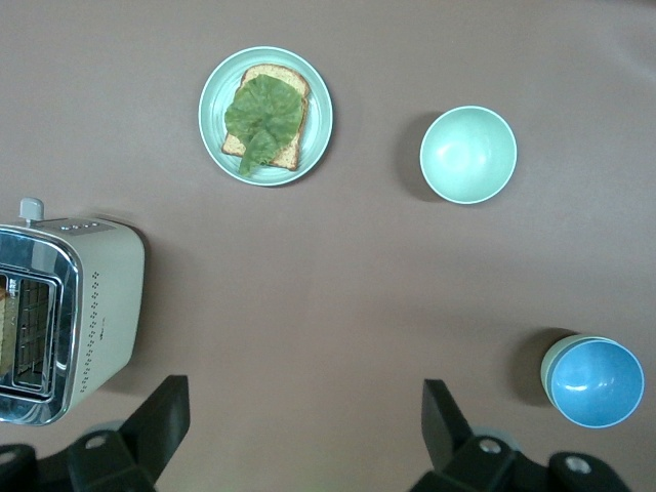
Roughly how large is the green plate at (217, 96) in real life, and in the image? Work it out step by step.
Actual size ≈ 20.0 cm
Edges: (265, 47), (265, 186)
Size in the image = 186 − 47 = 139 px
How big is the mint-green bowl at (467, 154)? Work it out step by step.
Actual size ≈ 13.6 cm
Edges: (468, 106), (468, 203)
Size in the image = 203 − 106 = 97 px
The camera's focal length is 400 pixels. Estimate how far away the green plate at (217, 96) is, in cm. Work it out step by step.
Distance from the camera = focal length × actual size ÷ size in the image = 400 × 20.0 ÷ 139 = 57.6 cm
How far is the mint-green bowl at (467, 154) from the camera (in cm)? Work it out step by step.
Distance from the camera = focal length × actual size ÷ size in the image = 400 × 13.6 ÷ 97 = 56.1 cm
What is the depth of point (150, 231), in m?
0.64
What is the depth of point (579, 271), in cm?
62.6
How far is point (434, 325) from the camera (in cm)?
64.6
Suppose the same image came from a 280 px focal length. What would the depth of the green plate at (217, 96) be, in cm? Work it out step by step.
Distance from the camera = focal length × actual size ÷ size in the image = 280 × 20.0 ÷ 139 = 40.3 cm
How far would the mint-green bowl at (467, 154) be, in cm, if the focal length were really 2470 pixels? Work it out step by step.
Distance from the camera = focal length × actual size ÷ size in the image = 2470 × 13.6 ÷ 97 = 346.3 cm
